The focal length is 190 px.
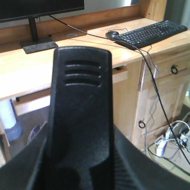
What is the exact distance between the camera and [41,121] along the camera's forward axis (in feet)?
5.341

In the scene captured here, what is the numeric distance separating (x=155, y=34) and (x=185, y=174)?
830mm

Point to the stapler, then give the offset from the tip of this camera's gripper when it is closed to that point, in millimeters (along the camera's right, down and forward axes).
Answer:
[81, 99], offset (3, -22, -19)

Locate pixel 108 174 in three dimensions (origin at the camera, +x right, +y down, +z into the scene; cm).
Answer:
(0.6, 3.6, 9.3)

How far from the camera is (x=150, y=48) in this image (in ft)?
3.207

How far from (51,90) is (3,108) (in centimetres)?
138.6

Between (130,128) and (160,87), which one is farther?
(130,128)

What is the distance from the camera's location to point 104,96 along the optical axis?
10.5 cm

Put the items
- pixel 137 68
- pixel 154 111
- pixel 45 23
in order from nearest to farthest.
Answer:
pixel 137 68
pixel 45 23
pixel 154 111

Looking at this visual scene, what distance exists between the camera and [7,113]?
4.516ft

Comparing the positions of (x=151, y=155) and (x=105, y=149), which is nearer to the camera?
(x=105, y=149)

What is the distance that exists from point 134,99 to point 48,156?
3.530 feet

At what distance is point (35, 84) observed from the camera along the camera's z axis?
0.718 meters

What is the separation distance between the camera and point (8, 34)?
3.475 ft

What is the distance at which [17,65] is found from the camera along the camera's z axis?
84.1cm

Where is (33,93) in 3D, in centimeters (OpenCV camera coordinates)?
(-24.2, -0.4, 75.7)

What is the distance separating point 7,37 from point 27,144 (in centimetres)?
113.2

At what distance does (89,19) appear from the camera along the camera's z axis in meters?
1.277
